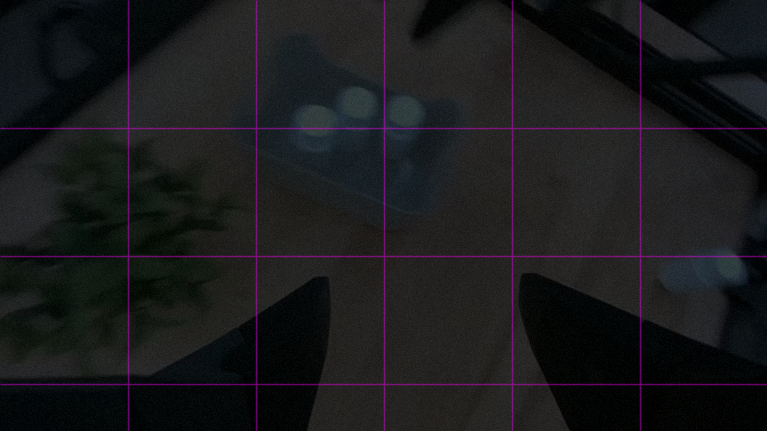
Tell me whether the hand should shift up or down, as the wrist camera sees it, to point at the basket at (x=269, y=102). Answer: up
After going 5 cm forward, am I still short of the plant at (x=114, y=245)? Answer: yes
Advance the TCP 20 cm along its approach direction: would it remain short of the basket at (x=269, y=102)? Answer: yes
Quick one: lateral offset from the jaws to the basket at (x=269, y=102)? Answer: left: 13.0 cm
